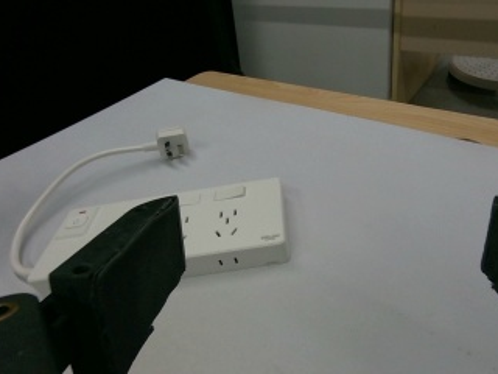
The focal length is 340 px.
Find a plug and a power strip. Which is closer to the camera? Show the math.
Plug: pixel (171, 136), depth ≈ 40.4 cm
Power strip: pixel (232, 214), depth ≈ 29.8 cm
Comparison: 29.8 < 40.4
Closer to the camera: power strip
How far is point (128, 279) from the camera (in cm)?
6.7
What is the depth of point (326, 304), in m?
0.247
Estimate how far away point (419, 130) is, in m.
0.442
